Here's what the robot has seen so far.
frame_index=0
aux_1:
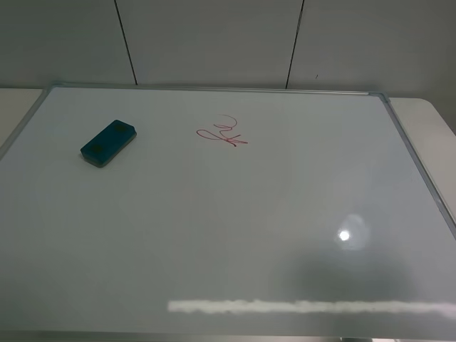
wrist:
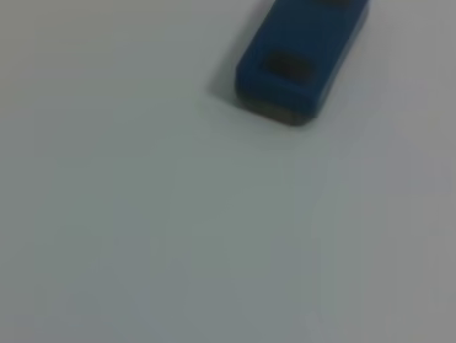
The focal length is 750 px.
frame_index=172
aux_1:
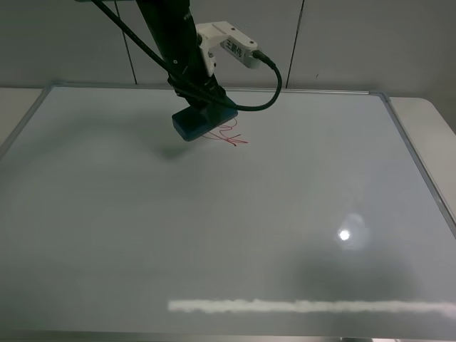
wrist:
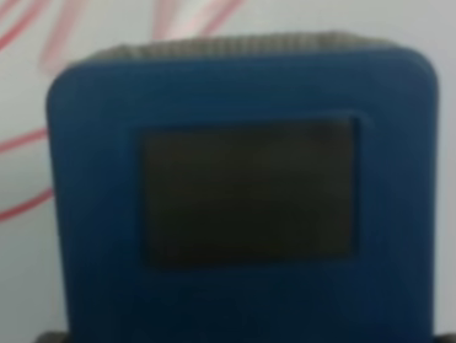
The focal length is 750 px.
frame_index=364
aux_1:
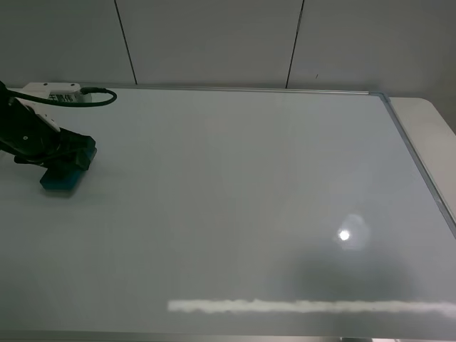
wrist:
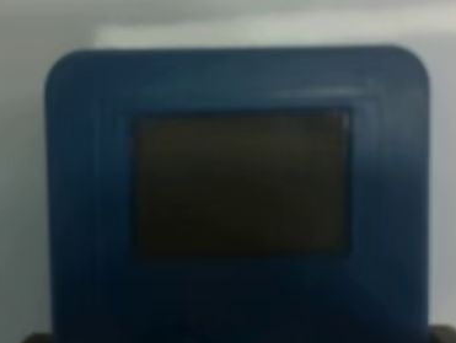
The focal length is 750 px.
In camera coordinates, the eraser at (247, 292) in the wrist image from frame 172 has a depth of ten centimetres.
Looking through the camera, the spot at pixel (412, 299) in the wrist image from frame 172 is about ten centimetres away.
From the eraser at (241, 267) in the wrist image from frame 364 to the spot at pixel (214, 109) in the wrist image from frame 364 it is two centimetres.
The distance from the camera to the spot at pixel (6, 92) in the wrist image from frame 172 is twenty-one centimetres.
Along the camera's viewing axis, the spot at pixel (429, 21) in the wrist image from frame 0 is forty-four centimetres out.
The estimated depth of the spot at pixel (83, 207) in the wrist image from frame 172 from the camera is ten centimetres.
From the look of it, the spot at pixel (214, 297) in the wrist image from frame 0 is thirty-four centimetres from the camera.
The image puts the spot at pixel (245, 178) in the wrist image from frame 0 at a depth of thirty-seven centimetres.
